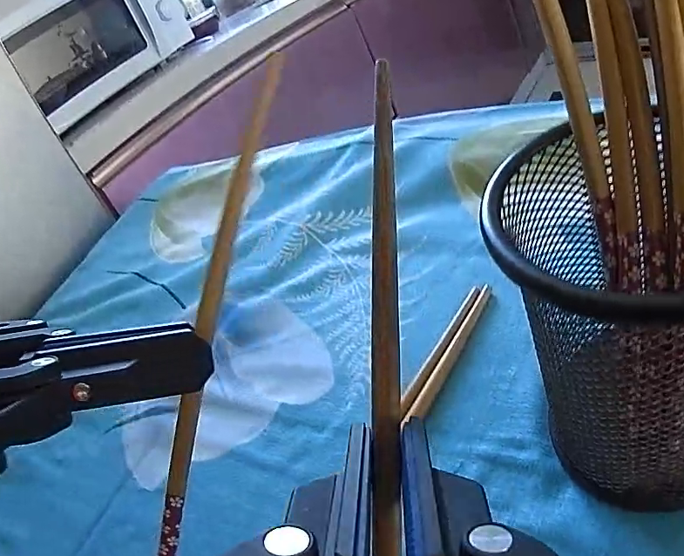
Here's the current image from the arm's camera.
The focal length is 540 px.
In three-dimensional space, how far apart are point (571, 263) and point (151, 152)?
72.3 centimeters
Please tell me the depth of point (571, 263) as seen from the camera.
15.5 centimeters
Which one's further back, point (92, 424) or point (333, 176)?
point (333, 176)
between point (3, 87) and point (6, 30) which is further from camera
point (6, 30)
